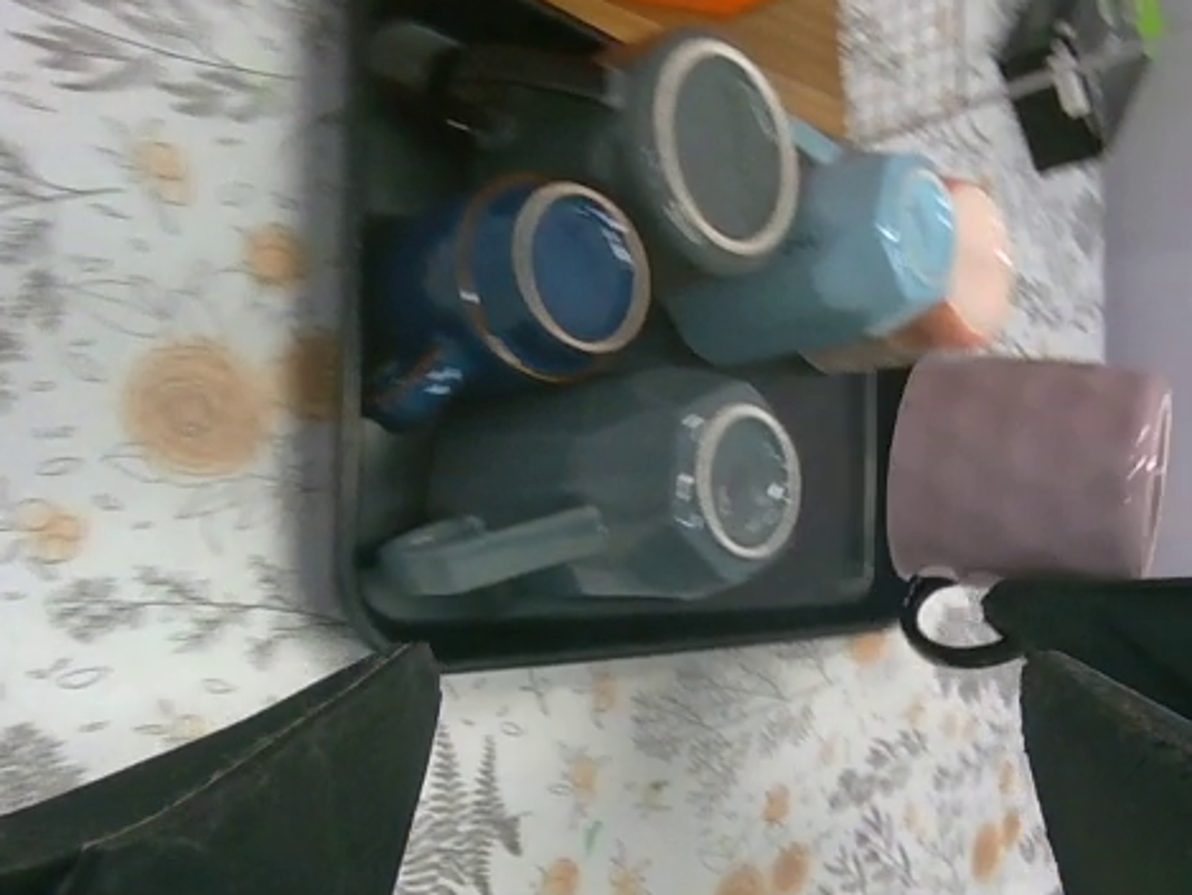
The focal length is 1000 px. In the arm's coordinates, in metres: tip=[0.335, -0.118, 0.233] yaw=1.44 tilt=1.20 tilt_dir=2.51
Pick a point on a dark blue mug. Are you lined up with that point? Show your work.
Dark blue mug: at (509, 288)
Going straight down, the gripper lands at: (155, 640)
Offset right in the image ≈ 0.059 m
Offset up in the image ≈ 0.101 m
Image right, in the arm's axes = (cos(yaw), sin(yaw)) = (cos(1.44), sin(1.44)) = (0.130, 0.991)
Image up, in the arm's axes = (-sin(yaw), cos(yaw)) = (-0.991, 0.130)
Move = offset right × image right + offset up × image up = 0.059 × (0.130, 0.991) + 0.101 × (-0.991, 0.130) = (-0.092, 0.072) m
Target = tip + move = (0.335, -0.118) + (-0.092, 0.072) = (0.243, -0.046) m
Distance to move = √((-0.092)² + 0.072²) = 0.117 m
Lined up (within 0.02 m)? 0.117 ≥ 0.02, so no
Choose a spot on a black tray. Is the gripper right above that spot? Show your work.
Black tray: at (837, 586)
Going straight down, the gripper lands at: (155, 640)
Offset right in the image ≈ 0.334 m
Offset up in the image ≈ 0.026 m
Image right, in the arm's axes = (cos(yaw), sin(yaw)) = (cos(1.44), sin(1.44)) = (0.130, 0.991)
Image up, in the arm's axes = (-sin(yaw), cos(yaw)) = (-0.991, 0.130)
Move = offset right × image right + offset up × image up = 0.334 × (0.130, 0.991) + 0.026 × (-0.991, 0.130) = (0.018, 0.334) m
Target = tip + move = (0.335, -0.118) + (0.018, 0.334) = (0.353, 0.216) m
Distance to move = √(0.018² + 0.334²) = 0.334 m
Lined up (within 0.02 m)? 0.334 ≥ 0.02, so no
